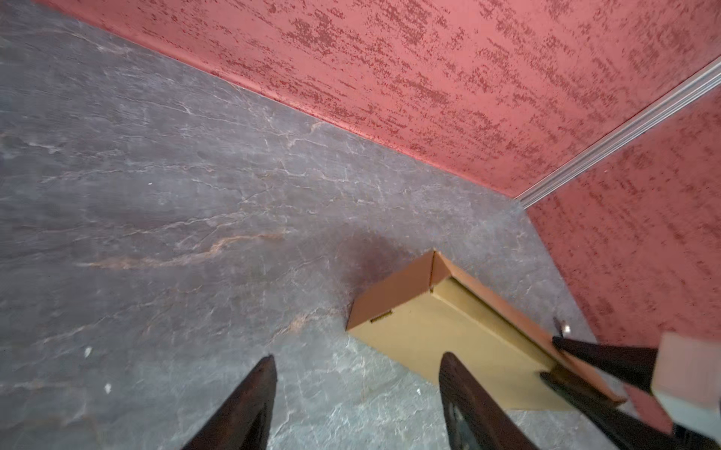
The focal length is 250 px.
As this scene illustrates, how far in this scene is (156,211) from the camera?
254 mm

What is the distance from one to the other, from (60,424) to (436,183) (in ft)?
1.958

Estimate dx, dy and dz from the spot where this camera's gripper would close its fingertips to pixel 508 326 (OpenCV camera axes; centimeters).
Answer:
(12.2, 2.7, 11.1)

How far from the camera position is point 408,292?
21.7cm

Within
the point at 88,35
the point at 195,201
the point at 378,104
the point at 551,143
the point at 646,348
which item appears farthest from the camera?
the point at 551,143

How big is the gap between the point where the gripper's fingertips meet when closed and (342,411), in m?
0.195

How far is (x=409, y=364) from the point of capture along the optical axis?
0.978 ft

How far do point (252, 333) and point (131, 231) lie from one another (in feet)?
0.466

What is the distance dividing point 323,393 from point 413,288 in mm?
135

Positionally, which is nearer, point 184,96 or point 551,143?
point 184,96

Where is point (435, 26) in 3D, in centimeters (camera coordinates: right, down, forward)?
(12.3, -29.2, 40.0)

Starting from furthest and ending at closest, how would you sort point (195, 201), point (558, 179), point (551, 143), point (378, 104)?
1. point (558, 179)
2. point (551, 143)
3. point (378, 104)
4. point (195, 201)

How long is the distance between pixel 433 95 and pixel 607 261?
60.3 centimetres

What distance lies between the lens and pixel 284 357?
0.245 meters

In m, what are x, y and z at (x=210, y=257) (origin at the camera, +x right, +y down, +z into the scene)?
(-0.149, 0.033, 0.258)

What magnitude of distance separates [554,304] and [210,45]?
815 millimetres

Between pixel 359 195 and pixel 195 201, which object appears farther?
pixel 359 195

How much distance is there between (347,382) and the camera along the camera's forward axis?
0.263 m

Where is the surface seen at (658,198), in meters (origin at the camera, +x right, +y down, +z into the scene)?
(0.698, -0.053, 0.587)

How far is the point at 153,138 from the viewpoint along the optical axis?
0.291 metres

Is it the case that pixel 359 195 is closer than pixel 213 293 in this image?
No

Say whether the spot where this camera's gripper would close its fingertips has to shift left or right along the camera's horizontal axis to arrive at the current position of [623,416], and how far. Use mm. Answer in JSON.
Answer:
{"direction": "right", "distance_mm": 175}

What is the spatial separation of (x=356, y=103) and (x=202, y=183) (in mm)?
319

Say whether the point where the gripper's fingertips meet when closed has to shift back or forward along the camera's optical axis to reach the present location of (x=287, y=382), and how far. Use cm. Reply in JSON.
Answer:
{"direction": "forward", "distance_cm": 14.3}

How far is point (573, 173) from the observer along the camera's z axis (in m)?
0.729

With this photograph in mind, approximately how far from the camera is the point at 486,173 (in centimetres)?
71.0

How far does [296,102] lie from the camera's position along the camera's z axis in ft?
1.568
